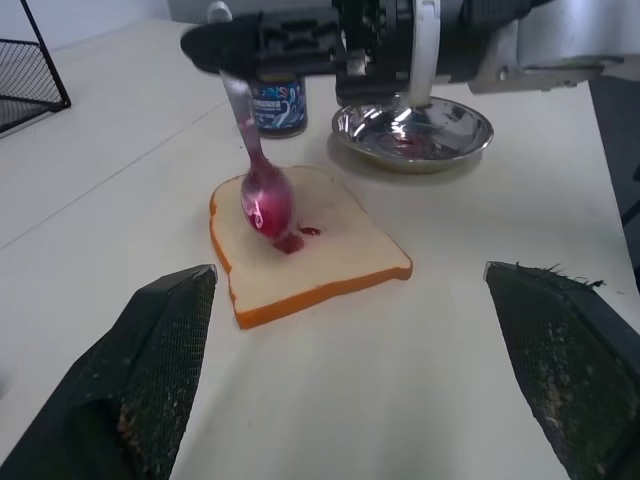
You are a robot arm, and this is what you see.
Operator: depth from camera for the spoon at (267, 200)
a: 5.2 inches
b: 12.2 inches
c: 18.8 inches
d: 8.0 inches
Robot: d
Operator: Is pixel (610, 377) further away from the camera than pixel (416, 246)?
a: No
b: Yes
Robot: a
Operator: Am I right that pixel (174, 307) is closer to the camera than pixel (615, 280), or not?
a: Yes
b: No
Robot: a
Operator: depth check: pixel (361, 233) beyond pixel (352, 465)?
a: No
b: Yes
Robot: b
Operator: Report the depth value at pixel (616, 378).
a: 2.3 inches
b: 1.1 inches
c: 5.0 inches
Robot: a
Operator: Distance, the spoon at (267, 200) to pixel (615, 280)?
a: 13.5 inches
b: 8.6 inches
Robot: b
